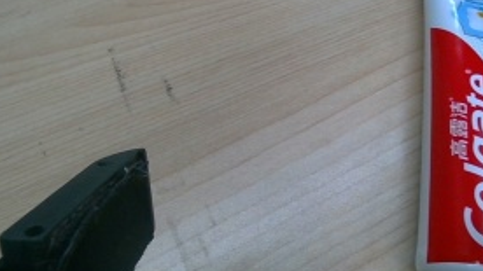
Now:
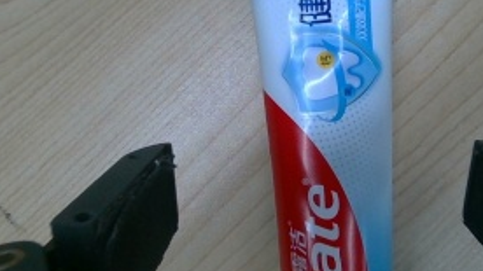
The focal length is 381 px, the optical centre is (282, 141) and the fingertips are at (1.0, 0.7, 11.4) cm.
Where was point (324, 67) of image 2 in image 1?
[481, 17]
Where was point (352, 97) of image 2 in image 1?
out of view
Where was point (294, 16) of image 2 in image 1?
out of view
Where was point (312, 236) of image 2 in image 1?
[473, 105]
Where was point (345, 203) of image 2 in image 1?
out of view
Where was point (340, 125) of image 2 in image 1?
out of view
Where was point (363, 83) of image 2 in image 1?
out of view
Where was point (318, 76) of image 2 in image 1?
[478, 20]
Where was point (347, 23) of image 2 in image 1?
out of view
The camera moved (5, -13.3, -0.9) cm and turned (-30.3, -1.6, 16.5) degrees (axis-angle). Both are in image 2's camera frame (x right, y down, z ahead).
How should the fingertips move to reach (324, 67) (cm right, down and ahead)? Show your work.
Same point in image 1: (481, 17)
Lens distortion: small
With the camera's turn undone = (481, 17) rotated by (30.3, 1.6, -16.5) degrees = (494, -390)
Shift in y = -390 − 67 = -457 px
Pixels from centre = -390 − 141 = -531 px
Depth = (focal length × move down − pixels from centre × move ahead) / shift = (381 × (-13.3) − (-531) × (-0.9)) / (-457) = (-5067.3 − 477.9) / (-457) = -5545.2 / (-457) = 12.1 cm
Right of the camera = (x − centre x) × depth / focal length = (324 − 282) × 12.1 / 381 = 1.3 cm
Down from the camera = (y − centre y) × depth / focal length = (67 − 141) × 12.1 / 381 = -2.4 cm
Offset = (right, down, depth) − fingertips = (1.3, -2.4, 12.1) − (1.0, 0.7, 11.4) = (0.3, -3.1, 0.7) cm
Between the fingers? no
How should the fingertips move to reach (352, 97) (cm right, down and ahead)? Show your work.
Same point in image 1: out of view, so can't triangulate
Estimated depth ≈ 12.0 cm
Right of the camera = (x − centre x) × depth / focal length = (352 − 282) × 12.0 / 381 = 2.2 cm
Down from the camera = (y − centre y) × depth / focal length = (97 − 141) × 12.0 / 381 = -1.4 cm
Offset = (right, down, depth) − fingertips = (2.2, -1.4, 12.0) − (1.0, 0.7, 11.4) = (1.2, -2.1, 0.6) cm
Between the fingers? no
